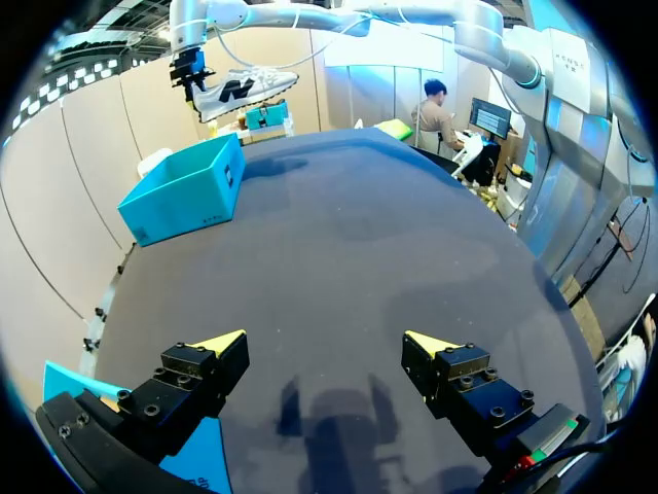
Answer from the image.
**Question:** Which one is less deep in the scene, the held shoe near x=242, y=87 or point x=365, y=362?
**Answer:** Point x=365, y=362 is in front.

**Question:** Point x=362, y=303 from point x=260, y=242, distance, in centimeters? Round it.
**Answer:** Around 23 cm, point to point.

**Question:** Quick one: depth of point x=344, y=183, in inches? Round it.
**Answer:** Its depth is about 22 in.

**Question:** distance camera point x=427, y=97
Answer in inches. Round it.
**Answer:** Point x=427, y=97 sits about 58 in away.

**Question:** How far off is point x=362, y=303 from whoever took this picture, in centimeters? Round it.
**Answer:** It's about 30 cm away.

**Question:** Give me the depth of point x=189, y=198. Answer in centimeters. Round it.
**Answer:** Maybe 40 cm.

